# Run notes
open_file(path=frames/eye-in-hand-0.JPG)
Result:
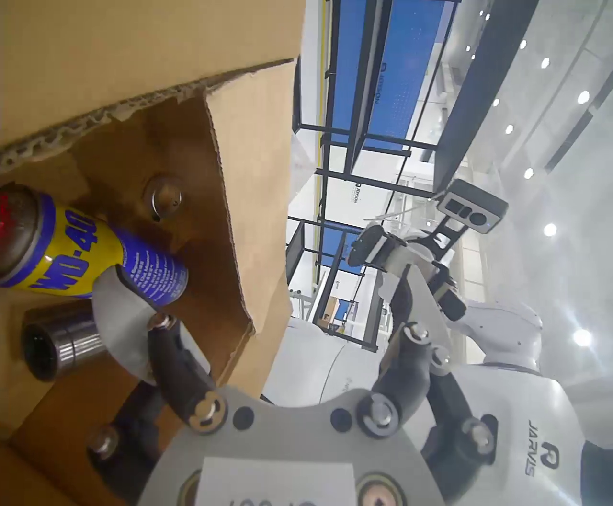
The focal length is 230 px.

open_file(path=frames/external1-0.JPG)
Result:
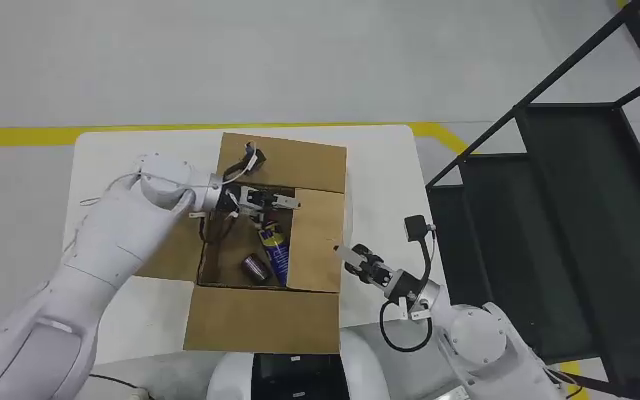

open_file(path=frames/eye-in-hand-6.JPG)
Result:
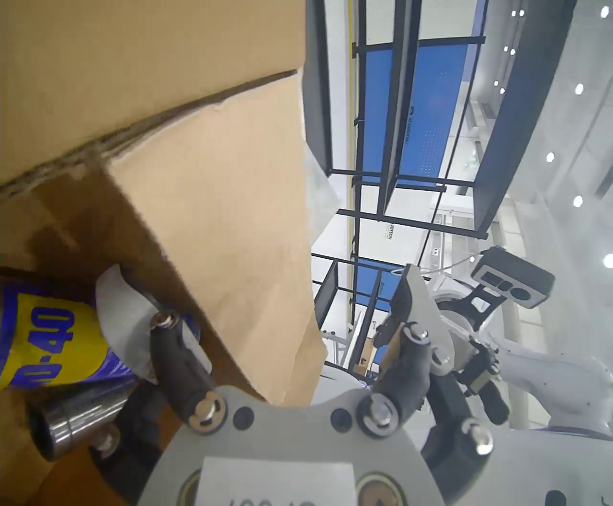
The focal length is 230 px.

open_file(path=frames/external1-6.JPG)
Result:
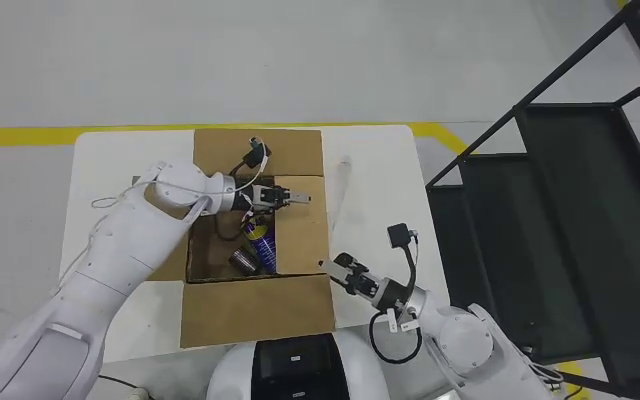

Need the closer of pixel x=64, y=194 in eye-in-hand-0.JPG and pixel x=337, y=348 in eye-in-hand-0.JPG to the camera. Pixel x=64, y=194 in eye-in-hand-0.JPG is in front.
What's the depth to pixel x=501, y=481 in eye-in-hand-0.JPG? Looks like 26.2 centimetres.
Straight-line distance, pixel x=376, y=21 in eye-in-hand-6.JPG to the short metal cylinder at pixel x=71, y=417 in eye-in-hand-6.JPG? Around 307.4 centimetres.
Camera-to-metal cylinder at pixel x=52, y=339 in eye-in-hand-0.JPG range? About 15.6 centimetres from the camera.
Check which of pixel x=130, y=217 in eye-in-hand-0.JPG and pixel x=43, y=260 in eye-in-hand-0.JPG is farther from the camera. Probably pixel x=130, y=217 in eye-in-hand-0.JPG.
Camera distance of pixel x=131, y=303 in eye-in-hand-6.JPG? Pixel x=131, y=303 in eye-in-hand-6.JPG sits about 7.6 centimetres away.
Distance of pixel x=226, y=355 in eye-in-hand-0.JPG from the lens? 21.2 centimetres or so.
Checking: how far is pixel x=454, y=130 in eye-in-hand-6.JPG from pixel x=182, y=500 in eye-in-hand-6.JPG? The distance is about 308.0 centimetres.
